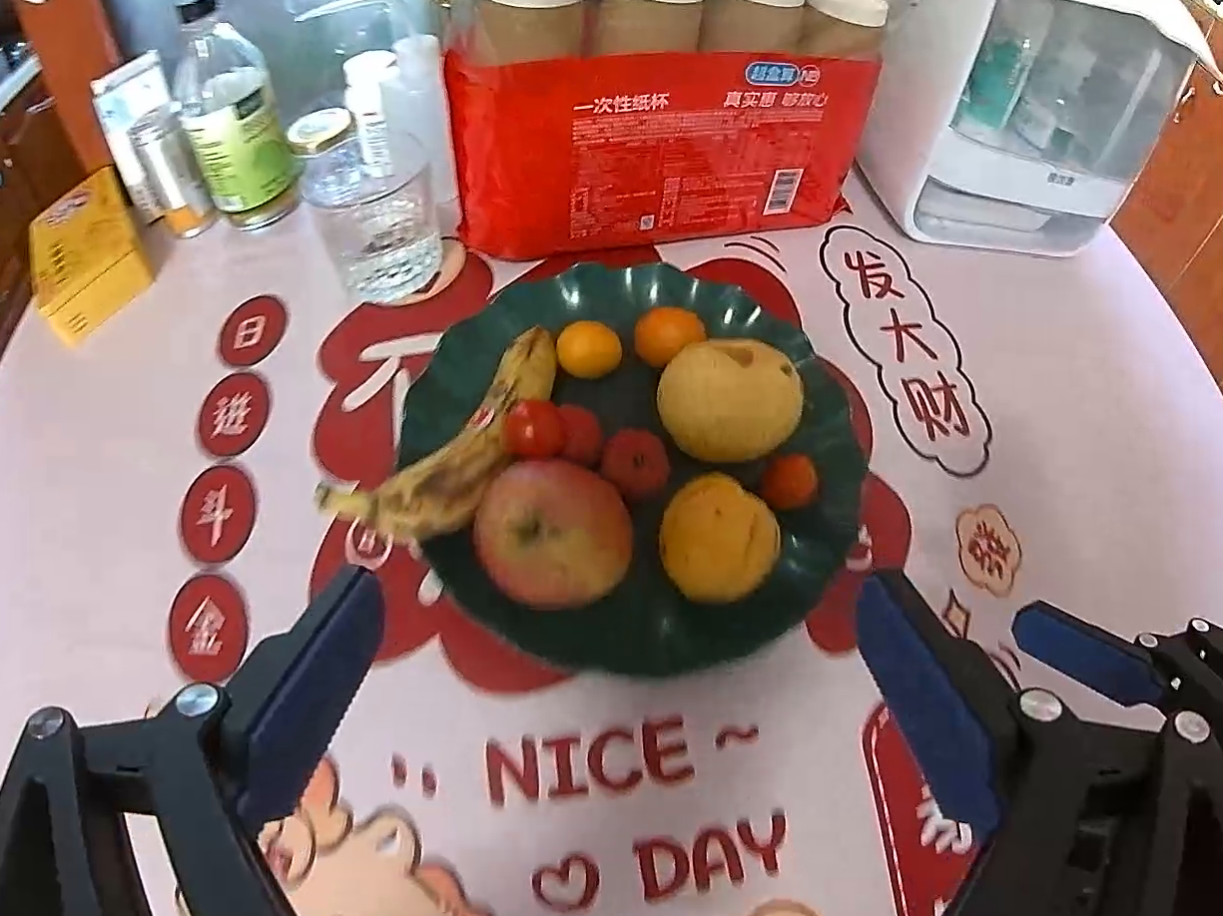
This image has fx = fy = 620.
If the white dispenser and the orange fruit at (663, 330) exchange spots in this image, where does the white dispenser sit relative to the orange fruit at (663, 330), right or left?
A) right
B) left
B) left
After mirroring the image left-to-right, would the white dispenser sit to the right or left of the apple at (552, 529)?
A) right
B) left
B) left
